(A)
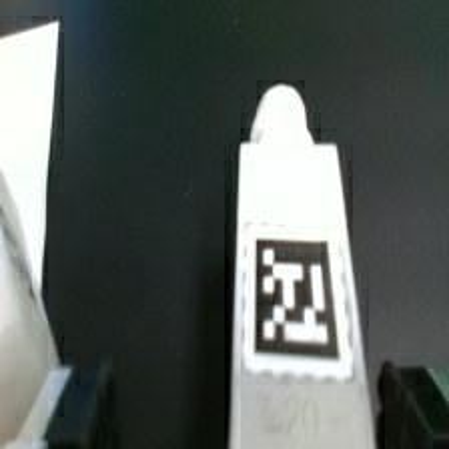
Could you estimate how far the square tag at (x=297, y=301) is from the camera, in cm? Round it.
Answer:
8 cm
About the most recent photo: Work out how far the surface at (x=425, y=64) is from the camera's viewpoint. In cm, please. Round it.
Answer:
17 cm
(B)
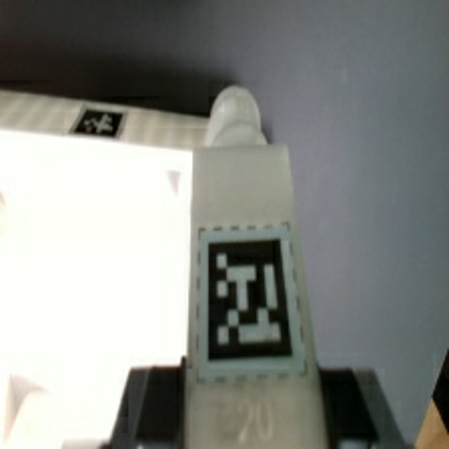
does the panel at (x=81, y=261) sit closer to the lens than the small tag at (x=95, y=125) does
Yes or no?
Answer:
no
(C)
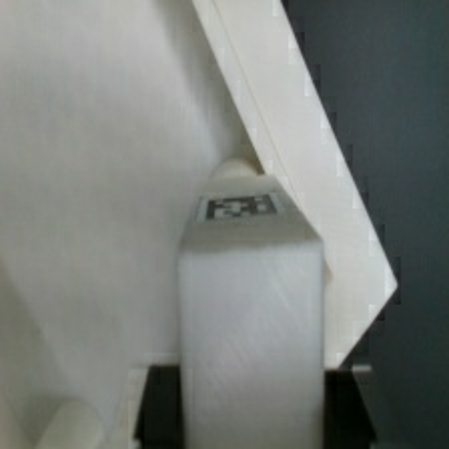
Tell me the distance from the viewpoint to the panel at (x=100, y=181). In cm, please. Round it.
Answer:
15 cm
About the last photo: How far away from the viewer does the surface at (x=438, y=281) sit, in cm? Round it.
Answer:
16 cm
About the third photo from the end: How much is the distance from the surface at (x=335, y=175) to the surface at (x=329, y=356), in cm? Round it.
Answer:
3 cm
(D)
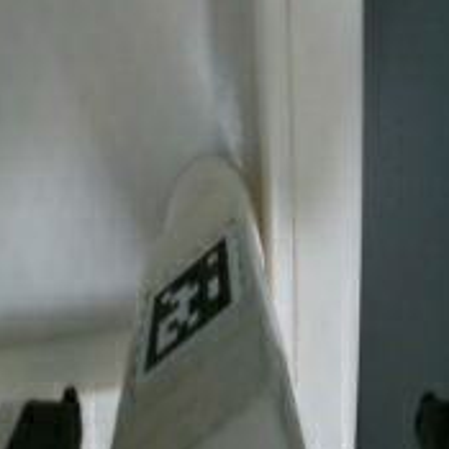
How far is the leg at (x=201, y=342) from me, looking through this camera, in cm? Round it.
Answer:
8 cm
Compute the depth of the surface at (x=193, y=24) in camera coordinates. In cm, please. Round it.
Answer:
13 cm
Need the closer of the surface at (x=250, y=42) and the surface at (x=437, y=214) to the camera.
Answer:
the surface at (x=250, y=42)
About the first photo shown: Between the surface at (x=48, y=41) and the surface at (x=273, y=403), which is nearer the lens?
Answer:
the surface at (x=273, y=403)
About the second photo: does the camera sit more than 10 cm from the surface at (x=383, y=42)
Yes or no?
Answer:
yes
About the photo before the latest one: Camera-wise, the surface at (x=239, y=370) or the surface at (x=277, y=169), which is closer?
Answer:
the surface at (x=239, y=370)
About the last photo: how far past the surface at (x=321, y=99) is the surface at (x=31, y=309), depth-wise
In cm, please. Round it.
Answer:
3 cm
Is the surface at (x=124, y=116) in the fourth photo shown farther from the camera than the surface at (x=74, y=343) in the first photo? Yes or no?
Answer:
yes
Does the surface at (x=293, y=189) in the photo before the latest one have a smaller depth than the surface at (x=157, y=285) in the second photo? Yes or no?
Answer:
yes
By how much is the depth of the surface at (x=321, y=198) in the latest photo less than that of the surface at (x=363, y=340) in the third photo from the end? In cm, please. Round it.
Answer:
12 cm
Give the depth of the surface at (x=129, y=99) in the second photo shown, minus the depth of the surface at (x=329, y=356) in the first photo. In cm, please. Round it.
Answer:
11 cm
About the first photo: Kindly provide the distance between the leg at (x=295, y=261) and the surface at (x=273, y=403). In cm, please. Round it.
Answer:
2 cm
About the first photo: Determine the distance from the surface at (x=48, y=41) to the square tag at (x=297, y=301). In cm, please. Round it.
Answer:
18 cm
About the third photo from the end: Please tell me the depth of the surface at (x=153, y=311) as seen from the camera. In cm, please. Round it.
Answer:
22 cm
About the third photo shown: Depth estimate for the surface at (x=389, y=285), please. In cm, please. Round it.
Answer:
13 cm
